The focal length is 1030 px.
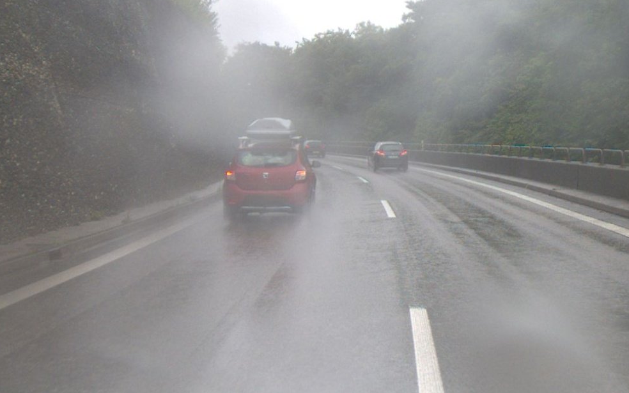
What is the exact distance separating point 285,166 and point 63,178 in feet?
12.7

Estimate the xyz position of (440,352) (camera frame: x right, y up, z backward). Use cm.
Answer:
(94, -110, -767)

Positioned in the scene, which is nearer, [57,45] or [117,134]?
[57,45]

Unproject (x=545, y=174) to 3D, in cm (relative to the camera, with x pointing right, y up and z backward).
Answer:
(768, 69, -3396)

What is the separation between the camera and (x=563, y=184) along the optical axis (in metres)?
29.0

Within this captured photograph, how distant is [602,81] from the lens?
4683 cm

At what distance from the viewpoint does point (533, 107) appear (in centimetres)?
5817

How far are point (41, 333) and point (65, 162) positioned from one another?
388 inches

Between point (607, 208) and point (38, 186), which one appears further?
point (607, 208)

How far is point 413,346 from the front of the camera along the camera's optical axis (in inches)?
315

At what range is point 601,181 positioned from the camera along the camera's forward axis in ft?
85.9

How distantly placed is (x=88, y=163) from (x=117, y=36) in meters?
6.39

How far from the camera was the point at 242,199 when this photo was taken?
18.9 meters

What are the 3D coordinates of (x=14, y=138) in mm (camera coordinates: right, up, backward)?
(-4551, 842, -16039)

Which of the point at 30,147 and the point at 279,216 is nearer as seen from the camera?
the point at 30,147

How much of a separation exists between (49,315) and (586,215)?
1426 centimetres

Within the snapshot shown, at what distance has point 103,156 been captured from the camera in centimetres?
2049

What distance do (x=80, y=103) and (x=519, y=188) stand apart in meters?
16.8

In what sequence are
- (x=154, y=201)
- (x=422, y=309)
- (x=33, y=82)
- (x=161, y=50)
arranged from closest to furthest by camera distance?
(x=422, y=309) < (x=33, y=82) < (x=154, y=201) < (x=161, y=50)

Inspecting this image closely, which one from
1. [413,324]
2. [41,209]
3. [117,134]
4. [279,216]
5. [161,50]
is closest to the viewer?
[413,324]

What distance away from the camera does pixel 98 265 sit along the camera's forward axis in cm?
1299

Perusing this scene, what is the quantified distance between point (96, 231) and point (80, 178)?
180 cm

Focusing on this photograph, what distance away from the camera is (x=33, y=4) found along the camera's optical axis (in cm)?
1869
